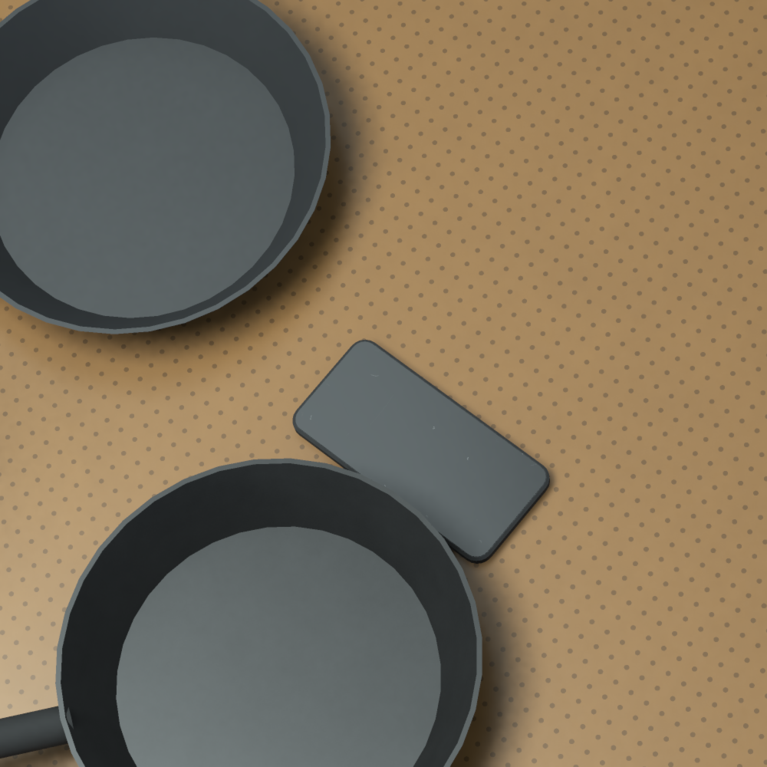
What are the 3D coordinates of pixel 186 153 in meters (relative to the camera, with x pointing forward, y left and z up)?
(2.088, 0.119, 0.139)

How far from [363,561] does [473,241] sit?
209mm

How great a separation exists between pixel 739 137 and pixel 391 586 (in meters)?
0.344

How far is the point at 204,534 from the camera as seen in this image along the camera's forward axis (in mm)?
1989

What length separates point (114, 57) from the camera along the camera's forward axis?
6.946 feet

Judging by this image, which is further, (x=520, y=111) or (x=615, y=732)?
(x=520, y=111)

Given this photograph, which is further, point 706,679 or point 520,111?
point 520,111

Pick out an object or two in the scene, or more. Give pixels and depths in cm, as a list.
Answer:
- phone [422,449]: 199.7 cm

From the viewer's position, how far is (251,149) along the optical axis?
2084 millimetres

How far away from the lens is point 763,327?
2.010 m

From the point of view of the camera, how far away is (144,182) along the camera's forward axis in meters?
2.084

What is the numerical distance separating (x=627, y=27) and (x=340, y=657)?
429 mm

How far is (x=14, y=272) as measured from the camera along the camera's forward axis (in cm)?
206.2

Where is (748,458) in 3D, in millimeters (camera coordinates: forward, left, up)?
(1982, -210, -43)

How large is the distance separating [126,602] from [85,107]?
0.323m

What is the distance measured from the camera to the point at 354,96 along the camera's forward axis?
209.4 centimetres

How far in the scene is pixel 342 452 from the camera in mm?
2002
